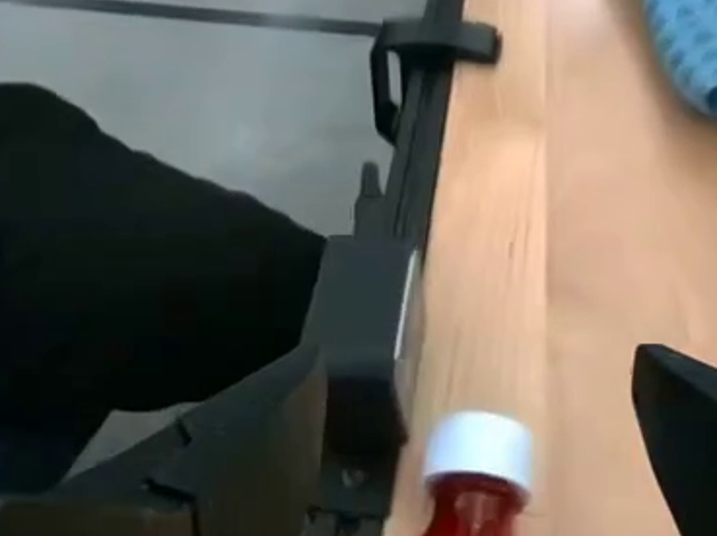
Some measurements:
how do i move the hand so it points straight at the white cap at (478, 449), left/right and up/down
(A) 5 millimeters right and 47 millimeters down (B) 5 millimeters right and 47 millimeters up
(A) 5 millimeters right and 47 millimeters down

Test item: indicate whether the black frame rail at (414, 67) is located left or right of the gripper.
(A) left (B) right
(A) left

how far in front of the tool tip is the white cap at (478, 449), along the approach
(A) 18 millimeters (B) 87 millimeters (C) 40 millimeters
(C) 40 millimeters

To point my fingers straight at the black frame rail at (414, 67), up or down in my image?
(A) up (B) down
(A) up

